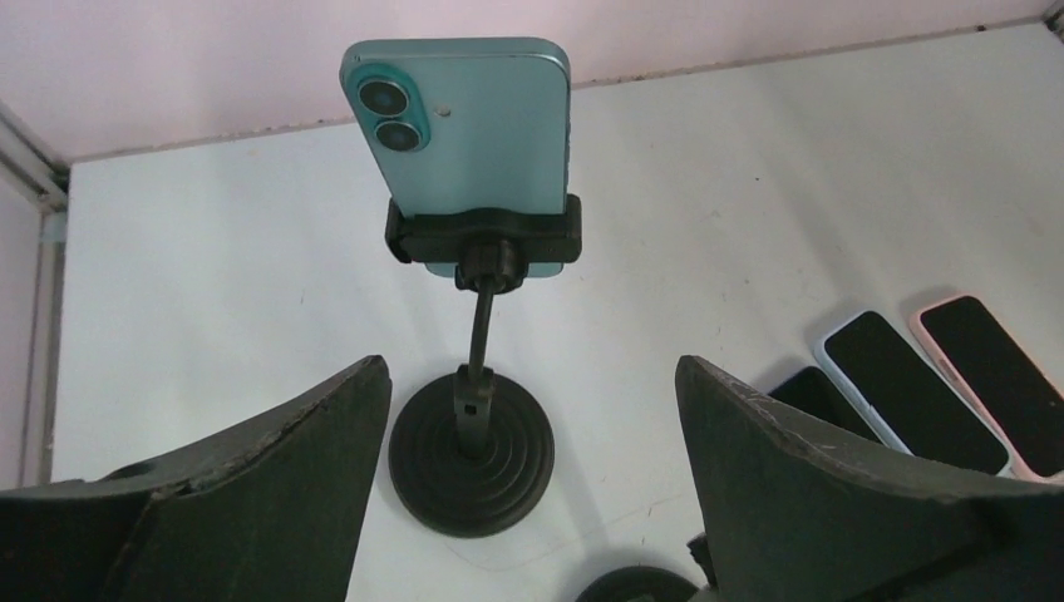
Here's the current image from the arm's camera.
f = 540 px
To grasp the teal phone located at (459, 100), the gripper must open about seventy millimetres.
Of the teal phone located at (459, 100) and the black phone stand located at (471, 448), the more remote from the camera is the black phone stand.
